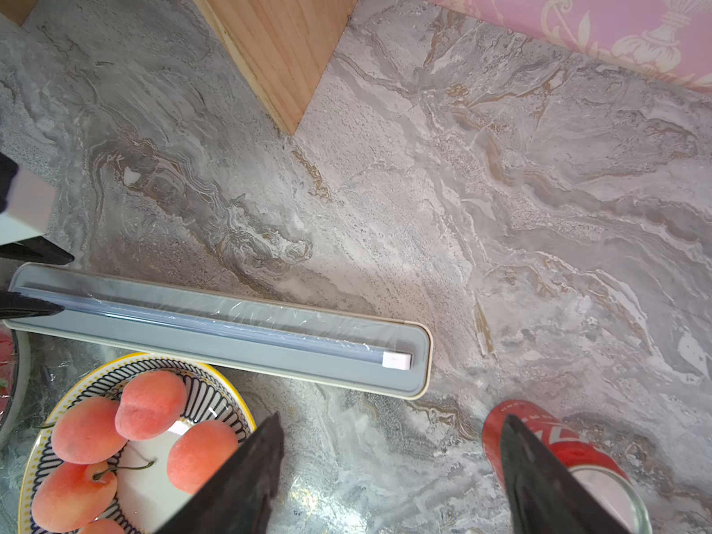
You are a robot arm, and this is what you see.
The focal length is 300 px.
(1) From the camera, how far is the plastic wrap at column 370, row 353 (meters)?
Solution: 0.23
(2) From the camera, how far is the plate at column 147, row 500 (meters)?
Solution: 0.27
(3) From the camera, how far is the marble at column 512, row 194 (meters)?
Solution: 0.31
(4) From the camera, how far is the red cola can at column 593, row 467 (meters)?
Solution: 0.16
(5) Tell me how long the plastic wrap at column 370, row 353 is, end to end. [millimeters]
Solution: 302
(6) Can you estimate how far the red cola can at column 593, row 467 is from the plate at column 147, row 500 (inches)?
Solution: 14
